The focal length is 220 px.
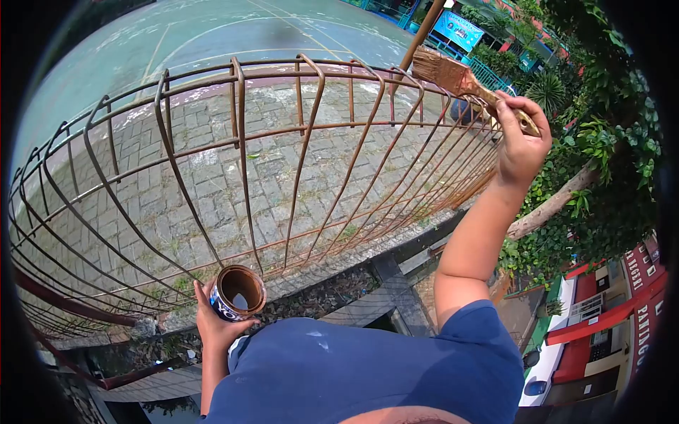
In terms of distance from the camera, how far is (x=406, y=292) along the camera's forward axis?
63.99 inches

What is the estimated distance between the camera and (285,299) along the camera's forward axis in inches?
53.91

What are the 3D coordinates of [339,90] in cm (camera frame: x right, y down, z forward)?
(-0.9, -134.2, 205.0)

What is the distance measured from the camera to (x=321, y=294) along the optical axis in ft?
4.91

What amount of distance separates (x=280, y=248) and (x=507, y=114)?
3.736 ft

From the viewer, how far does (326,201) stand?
137.8cm

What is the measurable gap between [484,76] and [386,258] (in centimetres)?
849.0

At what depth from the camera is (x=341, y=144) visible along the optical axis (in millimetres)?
1678

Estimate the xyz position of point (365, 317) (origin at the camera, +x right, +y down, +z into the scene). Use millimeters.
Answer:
(178, 724, 1440)

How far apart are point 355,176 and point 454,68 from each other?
54.16 inches

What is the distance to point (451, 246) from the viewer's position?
34.3 cm

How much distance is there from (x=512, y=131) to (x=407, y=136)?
6.662ft

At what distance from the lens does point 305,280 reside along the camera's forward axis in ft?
3.54

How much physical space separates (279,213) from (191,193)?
57.3cm

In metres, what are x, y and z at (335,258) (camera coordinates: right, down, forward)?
(-0.028, 0.232, 1.183)

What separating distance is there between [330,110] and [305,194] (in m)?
1.00

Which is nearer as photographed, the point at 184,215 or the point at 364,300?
the point at 184,215

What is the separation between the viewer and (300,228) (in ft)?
4.08

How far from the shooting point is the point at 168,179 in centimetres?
104.6
